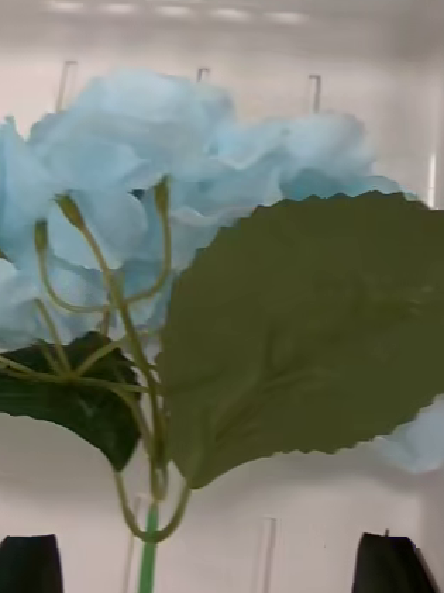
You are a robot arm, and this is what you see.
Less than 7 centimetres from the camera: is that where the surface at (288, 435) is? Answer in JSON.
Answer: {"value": false}
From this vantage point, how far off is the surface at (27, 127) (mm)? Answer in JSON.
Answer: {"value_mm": 240}
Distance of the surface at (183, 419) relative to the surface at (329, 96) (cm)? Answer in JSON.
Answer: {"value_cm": 15.1}
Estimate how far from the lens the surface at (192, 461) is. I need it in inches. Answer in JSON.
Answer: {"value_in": 6.3}
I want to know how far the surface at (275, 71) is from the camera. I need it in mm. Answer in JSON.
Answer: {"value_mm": 236}
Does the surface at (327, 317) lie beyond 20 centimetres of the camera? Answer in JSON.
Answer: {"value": false}
